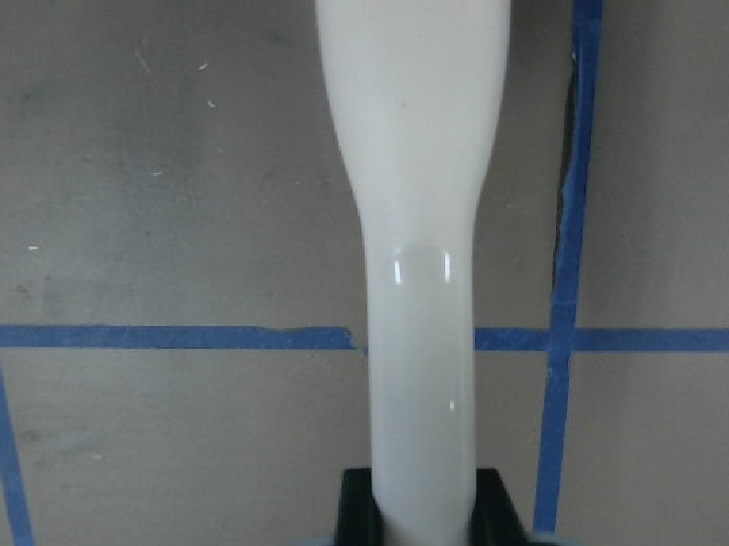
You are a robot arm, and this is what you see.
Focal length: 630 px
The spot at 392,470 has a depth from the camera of 0.131 m.
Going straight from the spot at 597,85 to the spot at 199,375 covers 0.190 m.
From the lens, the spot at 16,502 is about 0.286 m away.
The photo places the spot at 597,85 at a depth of 0.220 m.
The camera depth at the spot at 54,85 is 0.233 m.
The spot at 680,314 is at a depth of 0.243 m.
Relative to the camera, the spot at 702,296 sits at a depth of 0.241 m.
